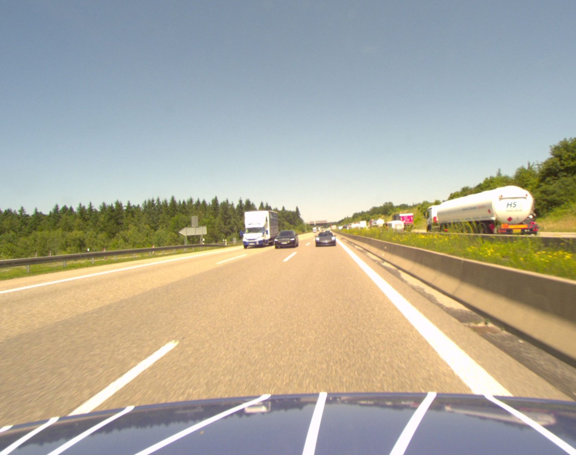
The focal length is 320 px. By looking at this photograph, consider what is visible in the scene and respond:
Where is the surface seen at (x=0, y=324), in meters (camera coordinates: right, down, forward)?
(-5.58, 1.93, 7.02)

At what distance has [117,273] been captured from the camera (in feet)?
51.0

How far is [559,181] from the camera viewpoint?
1468 inches

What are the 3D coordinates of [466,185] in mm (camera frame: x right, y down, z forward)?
(43573, -10015, 73408)

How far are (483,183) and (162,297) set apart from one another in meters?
67.9

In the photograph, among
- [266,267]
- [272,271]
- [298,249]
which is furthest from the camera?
[298,249]

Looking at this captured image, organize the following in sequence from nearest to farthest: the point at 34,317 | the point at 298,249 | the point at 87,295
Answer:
the point at 34,317
the point at 87,295
the point at 298,249

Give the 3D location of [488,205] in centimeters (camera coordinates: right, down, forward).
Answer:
(1272, -139, 1892)

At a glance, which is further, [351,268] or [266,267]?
[266,267]

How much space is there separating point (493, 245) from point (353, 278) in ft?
13.8

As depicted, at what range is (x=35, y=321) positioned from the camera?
7121 mm

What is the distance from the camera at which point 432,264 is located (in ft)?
26.1

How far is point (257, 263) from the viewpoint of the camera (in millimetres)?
17036

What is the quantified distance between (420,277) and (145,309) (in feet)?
22.9

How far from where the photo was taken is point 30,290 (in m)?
11.4

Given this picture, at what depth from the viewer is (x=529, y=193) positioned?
17.4m

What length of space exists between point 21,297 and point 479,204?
75.5 ft

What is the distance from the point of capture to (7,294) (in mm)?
10851

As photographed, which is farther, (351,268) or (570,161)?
(570,161)

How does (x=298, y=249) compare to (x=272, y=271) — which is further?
(x=298, y=249)

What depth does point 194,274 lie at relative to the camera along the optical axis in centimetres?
1339

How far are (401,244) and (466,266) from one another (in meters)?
6.84

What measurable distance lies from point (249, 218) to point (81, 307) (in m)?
26.1
